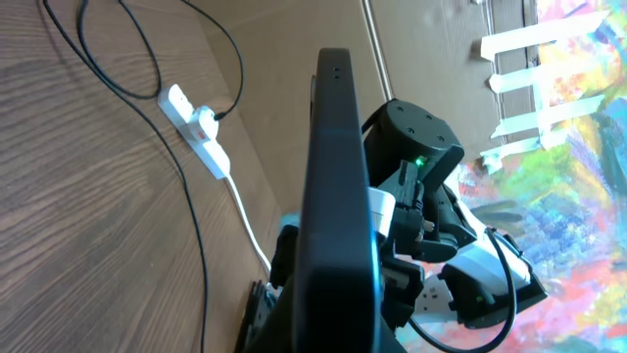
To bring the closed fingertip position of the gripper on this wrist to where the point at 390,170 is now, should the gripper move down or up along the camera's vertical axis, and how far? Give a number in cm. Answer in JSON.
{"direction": "up", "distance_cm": 3.9}

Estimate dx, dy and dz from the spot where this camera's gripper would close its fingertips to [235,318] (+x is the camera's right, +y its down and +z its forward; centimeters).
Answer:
(-14.1, 22.0, 47.6)

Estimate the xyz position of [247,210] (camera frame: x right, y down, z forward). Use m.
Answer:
(-0.165, 0.081, 0.782)

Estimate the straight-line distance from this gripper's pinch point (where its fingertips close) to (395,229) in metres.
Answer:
0.08

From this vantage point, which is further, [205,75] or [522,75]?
[522,75]

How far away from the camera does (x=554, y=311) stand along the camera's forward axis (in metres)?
1.26

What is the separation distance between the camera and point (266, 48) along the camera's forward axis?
891 mm

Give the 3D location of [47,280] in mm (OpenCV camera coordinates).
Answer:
(-235, 91, 277)

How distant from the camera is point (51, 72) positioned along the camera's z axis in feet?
1.14

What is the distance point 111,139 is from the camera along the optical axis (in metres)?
0.40

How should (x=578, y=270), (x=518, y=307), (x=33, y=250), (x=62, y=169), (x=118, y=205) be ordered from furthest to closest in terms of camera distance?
(x=578, y=270) → (x=518, y=307) → (x=118, y=205) → (x=62, y=169) → (x=33, y=250)

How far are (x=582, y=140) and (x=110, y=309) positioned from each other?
1.28 meters

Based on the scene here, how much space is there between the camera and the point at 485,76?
3.029 feet

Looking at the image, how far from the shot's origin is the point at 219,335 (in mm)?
506

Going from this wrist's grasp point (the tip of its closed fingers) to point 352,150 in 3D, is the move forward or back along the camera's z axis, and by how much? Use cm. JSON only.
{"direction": "back", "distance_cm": 1.9}

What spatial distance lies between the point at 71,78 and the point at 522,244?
1.35m

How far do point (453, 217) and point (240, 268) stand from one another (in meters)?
0.48

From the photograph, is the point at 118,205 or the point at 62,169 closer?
the point at 62,169

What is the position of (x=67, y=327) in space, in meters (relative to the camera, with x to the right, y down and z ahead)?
(-0.220, 0.134, 0.280)

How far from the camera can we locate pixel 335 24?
2.840 ft

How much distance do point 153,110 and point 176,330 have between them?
0.34 m

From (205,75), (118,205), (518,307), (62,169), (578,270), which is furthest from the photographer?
(578,270)

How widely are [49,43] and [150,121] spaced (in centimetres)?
15.8

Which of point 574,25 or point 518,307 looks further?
point 574,25

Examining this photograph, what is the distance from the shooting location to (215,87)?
0.84 metres

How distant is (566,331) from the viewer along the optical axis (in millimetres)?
1300

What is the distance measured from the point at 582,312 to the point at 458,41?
1193 millimetres
